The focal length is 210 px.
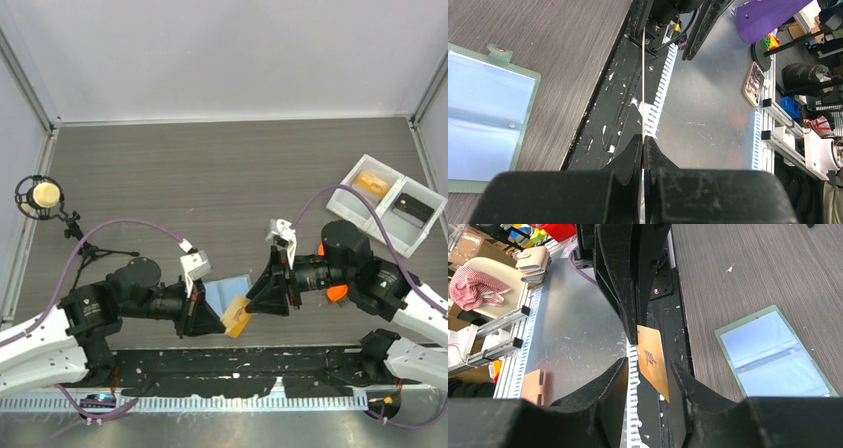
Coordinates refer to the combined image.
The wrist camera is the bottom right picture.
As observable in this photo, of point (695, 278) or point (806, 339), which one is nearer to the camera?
point (806, 339)

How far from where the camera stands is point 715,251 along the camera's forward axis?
434 mm

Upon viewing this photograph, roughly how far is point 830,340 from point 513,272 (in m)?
1.688

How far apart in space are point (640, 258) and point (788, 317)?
27.7cm

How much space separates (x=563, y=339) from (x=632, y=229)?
0.466 meters

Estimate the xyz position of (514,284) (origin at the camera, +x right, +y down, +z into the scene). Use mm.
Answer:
(-895, -354, 1465)

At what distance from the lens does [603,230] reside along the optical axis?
13.5cm

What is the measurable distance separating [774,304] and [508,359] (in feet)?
2.353

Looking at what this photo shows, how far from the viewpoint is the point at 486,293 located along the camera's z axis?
4.571 feet

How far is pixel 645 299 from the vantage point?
18.8 cm

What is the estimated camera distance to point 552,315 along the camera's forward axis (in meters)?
0.629

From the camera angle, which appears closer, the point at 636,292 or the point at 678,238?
the point at 636,292

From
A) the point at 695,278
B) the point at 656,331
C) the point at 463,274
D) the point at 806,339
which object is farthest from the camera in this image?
the point at 463,274

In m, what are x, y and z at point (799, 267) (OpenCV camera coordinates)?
(0.253, -0.113, 0.339)

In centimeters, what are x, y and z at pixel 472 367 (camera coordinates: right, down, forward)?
(-60.3, 10.9, 74.6)

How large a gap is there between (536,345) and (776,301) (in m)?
0.598

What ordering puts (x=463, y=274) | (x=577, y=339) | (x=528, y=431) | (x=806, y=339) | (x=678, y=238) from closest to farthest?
(x=528, y=431) < (x=806, y=339) < (x=678, y=238) < (x=577, y=339) < (x=463, y=274)

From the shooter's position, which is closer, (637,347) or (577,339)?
(637,347)

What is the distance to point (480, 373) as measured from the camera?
186.5 centimetres

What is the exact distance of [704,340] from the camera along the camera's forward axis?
37.3 cm

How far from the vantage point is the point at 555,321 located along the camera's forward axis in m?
0.610

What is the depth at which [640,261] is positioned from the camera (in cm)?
16.3

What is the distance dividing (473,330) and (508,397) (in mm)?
374
